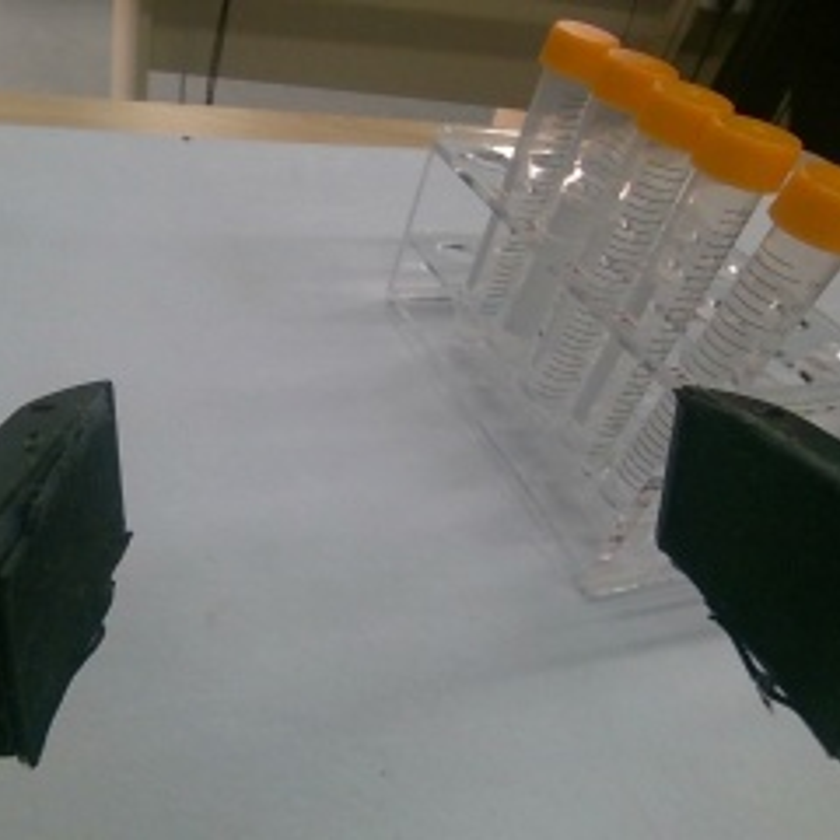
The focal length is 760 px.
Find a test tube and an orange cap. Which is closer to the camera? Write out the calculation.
Test tube: pixel (684, 106), depth ≈ 18.1 cm
Orange cap: pixel (831, 208), depth ≈ 15.0 cm
Depths: 15.0 < 18.1
Answer: orange cap
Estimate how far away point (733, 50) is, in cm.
140.8
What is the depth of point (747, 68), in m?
1.38
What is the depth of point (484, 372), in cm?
29.3
